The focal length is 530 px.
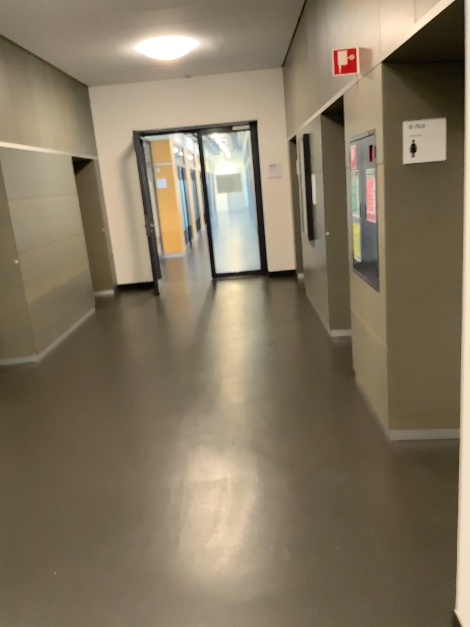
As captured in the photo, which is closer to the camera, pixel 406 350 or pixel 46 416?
pixel 406 350

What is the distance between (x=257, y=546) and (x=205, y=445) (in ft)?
3.26

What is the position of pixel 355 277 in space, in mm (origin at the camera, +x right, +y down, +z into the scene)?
(838, -206, 3658)

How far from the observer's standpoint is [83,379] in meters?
4.59

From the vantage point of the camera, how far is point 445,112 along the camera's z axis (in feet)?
8.76

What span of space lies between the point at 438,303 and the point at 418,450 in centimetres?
84

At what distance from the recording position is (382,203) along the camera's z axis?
9.25ft

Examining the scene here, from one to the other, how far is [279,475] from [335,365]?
5.72 ft

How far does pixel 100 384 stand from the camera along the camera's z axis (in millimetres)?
4441

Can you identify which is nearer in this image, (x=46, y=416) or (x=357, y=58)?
(x=357, y=58)

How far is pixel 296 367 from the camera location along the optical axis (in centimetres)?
445

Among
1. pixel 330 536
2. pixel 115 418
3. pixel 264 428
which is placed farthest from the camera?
pixel 115 418

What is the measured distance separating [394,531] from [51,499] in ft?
5.77

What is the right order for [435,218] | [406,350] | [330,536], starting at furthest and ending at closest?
[406,350] → [435,218] → [330,536]

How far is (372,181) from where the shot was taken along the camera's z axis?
3.17 m

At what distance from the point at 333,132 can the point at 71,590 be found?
157 inches

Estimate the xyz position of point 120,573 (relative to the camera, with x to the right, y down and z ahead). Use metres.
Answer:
(-0.48, 1.13, 2.25)

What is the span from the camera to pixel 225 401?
3883mm

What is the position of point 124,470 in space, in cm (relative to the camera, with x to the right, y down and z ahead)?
(-63, 95, 306)

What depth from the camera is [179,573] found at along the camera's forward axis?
221 centimetres

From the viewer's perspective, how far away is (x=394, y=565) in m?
2.14

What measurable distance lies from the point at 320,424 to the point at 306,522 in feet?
3.30

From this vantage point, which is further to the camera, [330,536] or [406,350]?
[406,350]
